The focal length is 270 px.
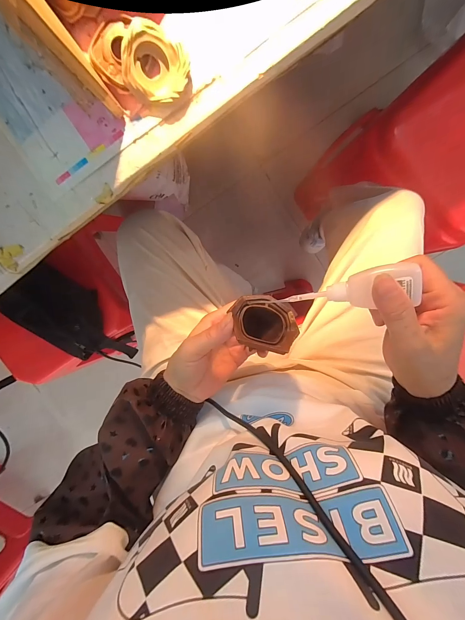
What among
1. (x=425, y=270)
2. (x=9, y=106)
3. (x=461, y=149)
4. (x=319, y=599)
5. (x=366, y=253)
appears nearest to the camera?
(x=319, y=599)

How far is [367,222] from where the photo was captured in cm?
39.4

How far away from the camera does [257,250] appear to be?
0.94m

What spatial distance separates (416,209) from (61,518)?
566 mm

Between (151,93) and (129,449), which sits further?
(129,449)

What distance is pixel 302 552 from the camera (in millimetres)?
148

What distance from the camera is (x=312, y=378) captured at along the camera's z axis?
0.33m

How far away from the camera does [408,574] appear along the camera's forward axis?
14.4 centimetres

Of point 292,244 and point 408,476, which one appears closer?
point 408,476

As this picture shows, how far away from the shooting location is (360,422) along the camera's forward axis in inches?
9.12

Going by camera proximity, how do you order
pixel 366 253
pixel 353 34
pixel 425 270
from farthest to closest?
1. pixel 353 34
2. pixel 366 253
3. pixel 425 270

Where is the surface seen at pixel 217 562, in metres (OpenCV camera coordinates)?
(-0.009, 0.141, 0.148)

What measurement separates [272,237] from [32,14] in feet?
2.75

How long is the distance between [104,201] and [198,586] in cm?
28.5

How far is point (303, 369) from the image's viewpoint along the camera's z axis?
0.34 metres

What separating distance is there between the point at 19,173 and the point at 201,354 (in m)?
0.23

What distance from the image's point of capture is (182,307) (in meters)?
0.40

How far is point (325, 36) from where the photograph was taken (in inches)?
8.64

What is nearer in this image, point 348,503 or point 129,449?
point 348,503

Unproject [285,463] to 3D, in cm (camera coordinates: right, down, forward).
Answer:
(4.0, 11.6, 20.2)

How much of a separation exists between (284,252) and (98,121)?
764mm

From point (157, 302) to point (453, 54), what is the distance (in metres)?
0.66

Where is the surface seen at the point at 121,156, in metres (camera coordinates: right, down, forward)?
(-0.098, -0.135, 0.234)
